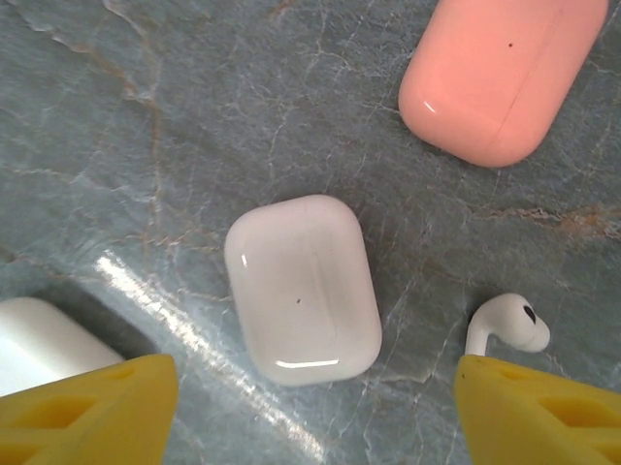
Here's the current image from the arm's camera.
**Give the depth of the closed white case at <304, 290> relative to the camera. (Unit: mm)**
114

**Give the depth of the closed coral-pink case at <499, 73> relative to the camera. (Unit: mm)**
104

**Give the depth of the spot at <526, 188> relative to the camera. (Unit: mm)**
125

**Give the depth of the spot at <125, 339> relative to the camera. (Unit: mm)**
142

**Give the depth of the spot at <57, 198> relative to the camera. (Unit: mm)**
138

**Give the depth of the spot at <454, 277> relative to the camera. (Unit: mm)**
130

